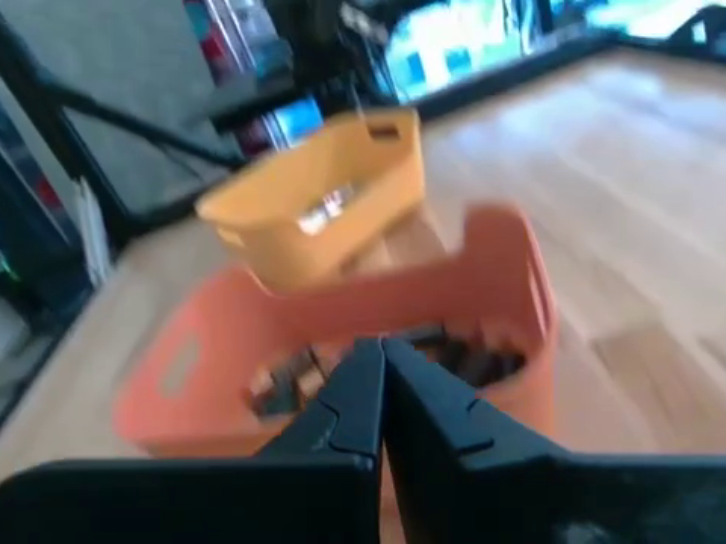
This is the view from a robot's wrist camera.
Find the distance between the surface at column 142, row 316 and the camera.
48.1 cm.

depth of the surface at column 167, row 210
70.1 cm.

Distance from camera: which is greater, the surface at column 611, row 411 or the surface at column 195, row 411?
The surface at column 195, row 411.

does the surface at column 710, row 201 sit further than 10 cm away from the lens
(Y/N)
Y.

